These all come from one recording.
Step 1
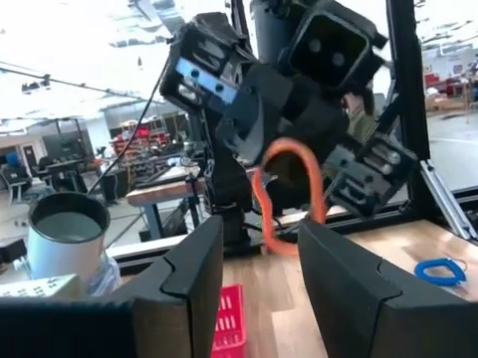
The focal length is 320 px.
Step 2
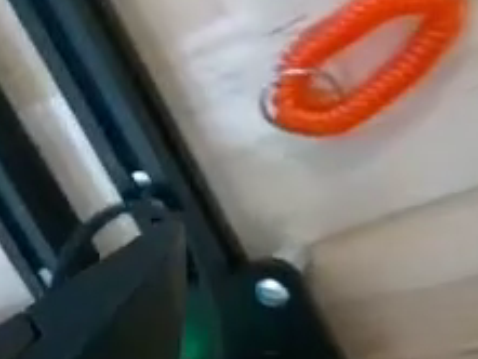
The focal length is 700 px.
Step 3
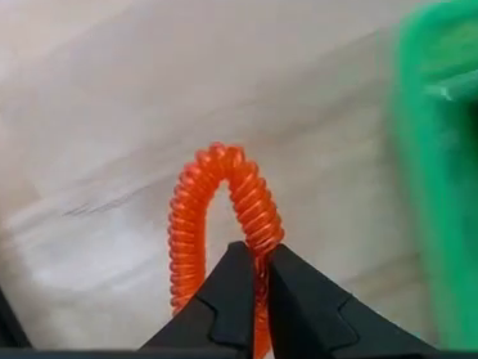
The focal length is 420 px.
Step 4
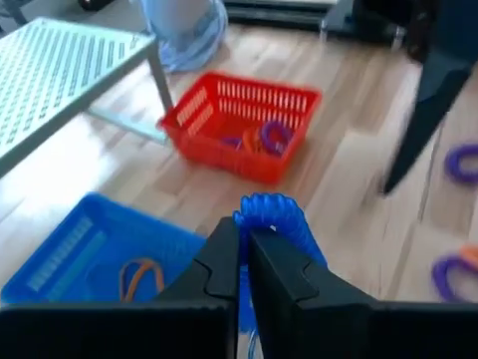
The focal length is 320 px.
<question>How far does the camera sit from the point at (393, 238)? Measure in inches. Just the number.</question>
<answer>11.7</answer>
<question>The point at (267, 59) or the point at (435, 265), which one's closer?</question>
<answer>point at (435, 265)</answer>
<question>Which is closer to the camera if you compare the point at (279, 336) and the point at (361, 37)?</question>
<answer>point at (279, 336)</answer>
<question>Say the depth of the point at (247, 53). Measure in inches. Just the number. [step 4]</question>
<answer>21.1</answer>
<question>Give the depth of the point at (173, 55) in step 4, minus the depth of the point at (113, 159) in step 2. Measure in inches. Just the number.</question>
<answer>11.6</answer>
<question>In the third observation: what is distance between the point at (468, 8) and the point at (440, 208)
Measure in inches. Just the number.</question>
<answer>2.6</answer>
